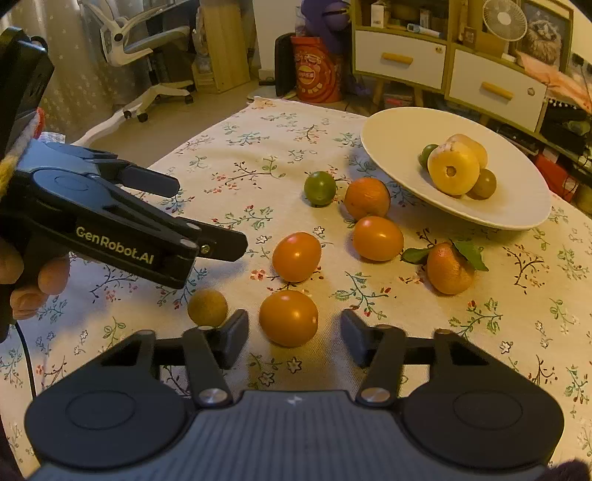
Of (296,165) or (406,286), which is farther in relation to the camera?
(296,165)

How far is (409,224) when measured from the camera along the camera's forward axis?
217 millimetres

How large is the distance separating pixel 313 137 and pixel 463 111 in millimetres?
913

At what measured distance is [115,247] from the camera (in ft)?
0.31

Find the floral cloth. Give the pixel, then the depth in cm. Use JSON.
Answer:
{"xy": [259, 148], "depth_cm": 30.1}

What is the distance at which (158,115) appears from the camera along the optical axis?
1413mm

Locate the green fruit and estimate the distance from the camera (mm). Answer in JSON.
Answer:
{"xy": [320, 188], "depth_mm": 229}

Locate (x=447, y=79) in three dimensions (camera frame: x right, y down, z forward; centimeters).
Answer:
(55.8, -62.3, 73.8)

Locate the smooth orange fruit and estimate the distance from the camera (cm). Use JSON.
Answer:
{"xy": [289, 317], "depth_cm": 15.1}

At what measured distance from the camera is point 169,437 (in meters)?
0.04

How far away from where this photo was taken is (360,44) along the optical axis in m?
0.83

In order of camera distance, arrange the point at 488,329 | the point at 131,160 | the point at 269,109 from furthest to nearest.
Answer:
the point at 131,160 → the point at 269,109 → the point at 488,329

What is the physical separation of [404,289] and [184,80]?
2.06m

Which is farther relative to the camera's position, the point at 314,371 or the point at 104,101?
the point at 104,101

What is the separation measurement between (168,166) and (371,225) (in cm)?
25.3

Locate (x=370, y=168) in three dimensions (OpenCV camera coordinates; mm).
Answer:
(81, -88, 275)

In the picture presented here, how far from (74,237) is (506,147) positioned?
1.299 feet

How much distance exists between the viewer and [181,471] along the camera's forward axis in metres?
0.03

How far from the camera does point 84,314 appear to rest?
178 mm

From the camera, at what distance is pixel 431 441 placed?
0.127ft

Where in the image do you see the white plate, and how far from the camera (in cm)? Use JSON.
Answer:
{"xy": [392, 126], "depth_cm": 27.1}

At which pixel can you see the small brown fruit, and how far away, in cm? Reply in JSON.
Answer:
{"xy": [207, 308], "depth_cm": 16.3}
